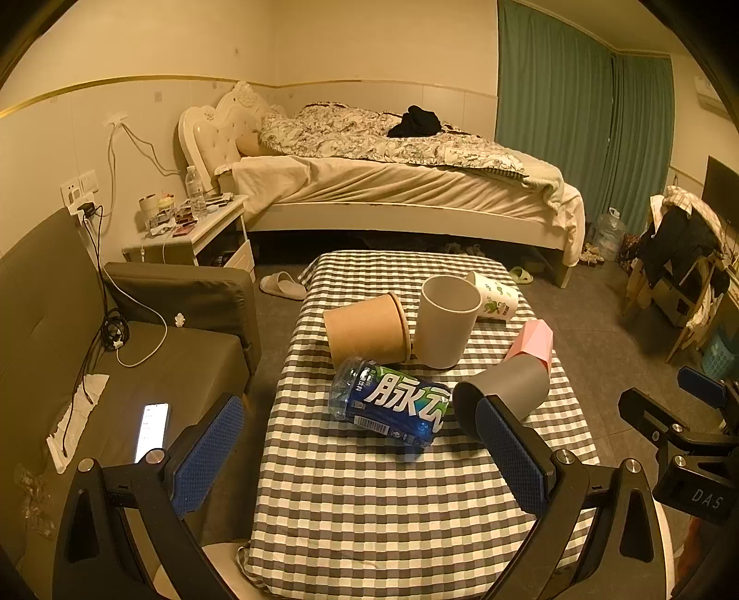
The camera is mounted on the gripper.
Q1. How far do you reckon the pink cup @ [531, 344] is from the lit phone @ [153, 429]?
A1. approx 68.7 centimeters

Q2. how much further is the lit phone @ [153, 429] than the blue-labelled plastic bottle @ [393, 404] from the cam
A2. By about 20.0 centimeters.

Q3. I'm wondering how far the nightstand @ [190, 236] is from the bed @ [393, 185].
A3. Roughly 86.9 centimeters.

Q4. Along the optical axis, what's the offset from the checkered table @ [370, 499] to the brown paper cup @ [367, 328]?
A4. It's 8.0 centimeters farther away.

